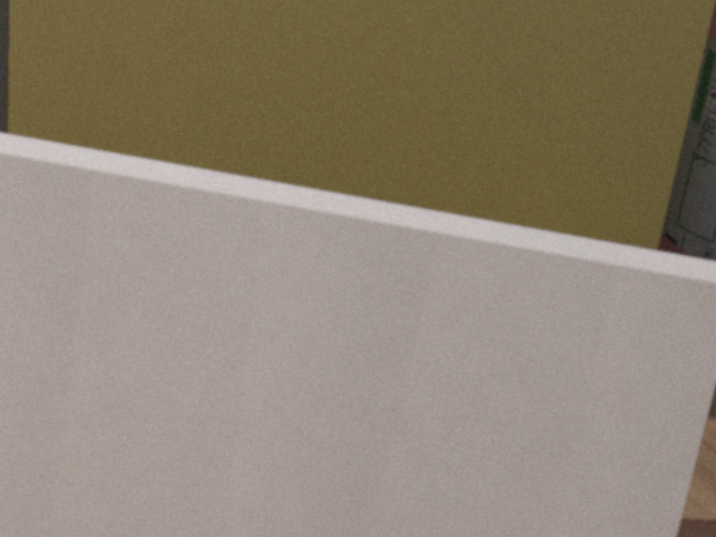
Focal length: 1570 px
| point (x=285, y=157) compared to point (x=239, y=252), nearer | Point (x=239, y=252) |
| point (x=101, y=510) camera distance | 0.411 m |
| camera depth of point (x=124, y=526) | 0.412 m |
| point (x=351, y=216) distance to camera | 0.362 m |
